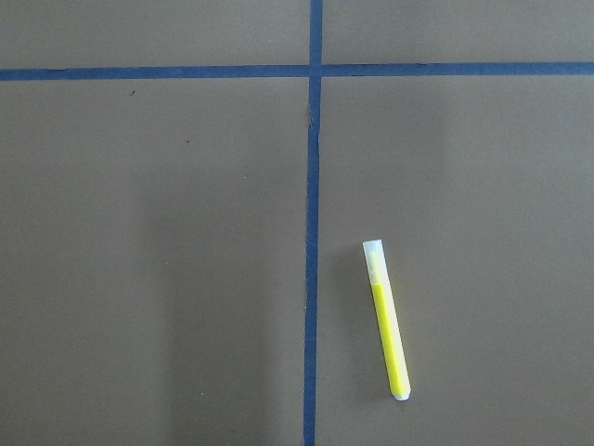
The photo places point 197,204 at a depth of 37.0 cm.
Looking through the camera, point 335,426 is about 36.3 cm away.
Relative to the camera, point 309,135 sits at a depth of 36.4 cm.
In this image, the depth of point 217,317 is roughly 36.9 cm.
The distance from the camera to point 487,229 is 35.4 cm.
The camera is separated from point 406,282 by 35.9 cm.
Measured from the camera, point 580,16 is 34.9 cm away.
